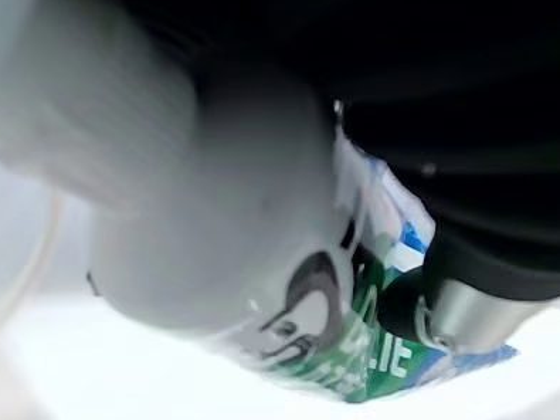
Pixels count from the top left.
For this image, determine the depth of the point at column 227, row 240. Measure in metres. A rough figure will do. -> ~0.08 m
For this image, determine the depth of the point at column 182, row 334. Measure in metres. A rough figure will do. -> ~0.08 m
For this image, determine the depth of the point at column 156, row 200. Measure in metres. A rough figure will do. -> ~0.07 m
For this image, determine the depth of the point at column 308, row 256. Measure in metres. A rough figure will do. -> ~0.09 m
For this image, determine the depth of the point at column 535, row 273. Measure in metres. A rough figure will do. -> ~0.09 m
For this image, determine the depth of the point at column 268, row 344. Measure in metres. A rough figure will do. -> ~0.10 m
